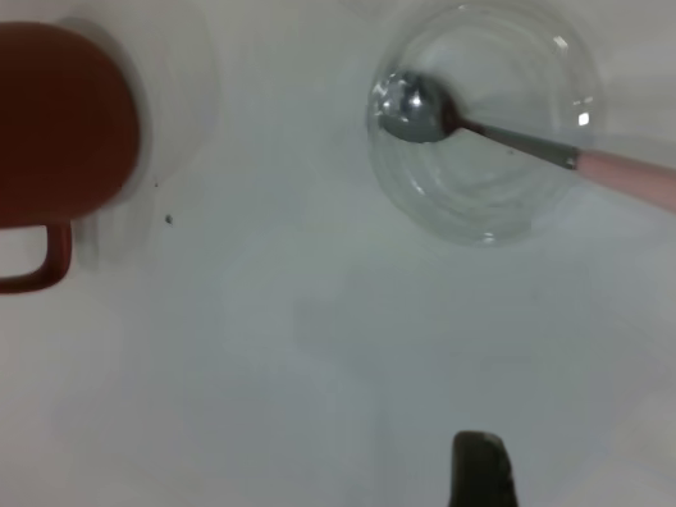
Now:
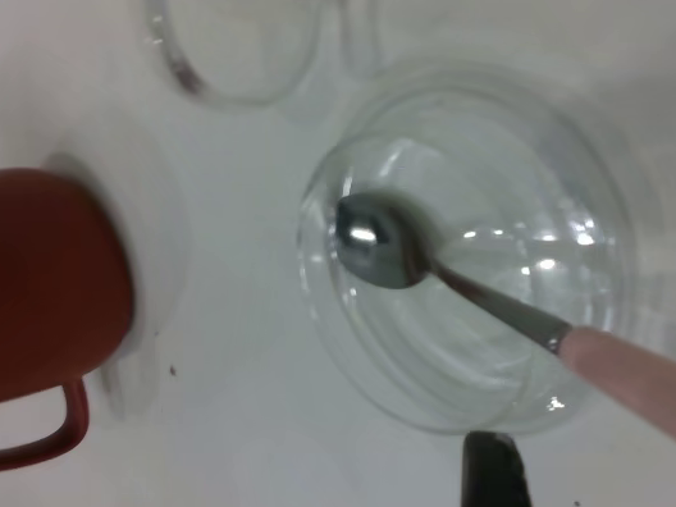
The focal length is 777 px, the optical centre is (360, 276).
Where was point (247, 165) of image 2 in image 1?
[299, 44]
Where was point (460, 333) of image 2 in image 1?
[469, 177]
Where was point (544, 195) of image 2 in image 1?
[554, 81]
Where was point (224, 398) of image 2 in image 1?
[225, 241]
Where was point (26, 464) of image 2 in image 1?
[16, 292]
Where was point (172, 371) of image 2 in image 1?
[168, 220]
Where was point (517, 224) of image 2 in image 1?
[530, 100]
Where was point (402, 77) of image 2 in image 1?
out of view
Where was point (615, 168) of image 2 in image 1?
[606, 65]
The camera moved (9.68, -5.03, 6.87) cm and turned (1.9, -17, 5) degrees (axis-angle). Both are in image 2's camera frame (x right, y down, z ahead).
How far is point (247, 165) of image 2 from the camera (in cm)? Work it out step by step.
In image 1: (299, 44)
Lens distortion: small
With the camera's turn undone = (299, 44) rotated by (-1.9, 17, -5) degrees = (512, 64)
Shift in x = 512 − 247 = 265 px
Pixels from centre = 512 − 360 = 152 px
Depth = (focal length × move right − pixels from centre × move ahead) / shift = (777 × 9.68 − 152 × 6.87) / 265 = (7521.36 − 1044.24) / 265 = 6477.12 / 265 = 24.4 cm
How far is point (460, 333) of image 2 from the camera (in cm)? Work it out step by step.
In image 1: (469, 177)
Lens distortion: small
With the camera's turn undone = (469, 177) rotated by (-1.9, 17, -5) degrees = (712, 175)
Shift in x = 712 − 460 = 252 px
Pixels from centre = 712 − 360 = 352 px
Depth = (focal length × move right − pixels from centre × move ahead) / shift = (777 × 9.68 − 352 × 6.87) / 252 = (7521.36 − 2418.24) / 252 = 5103.12 / 252 = 20.3 cm
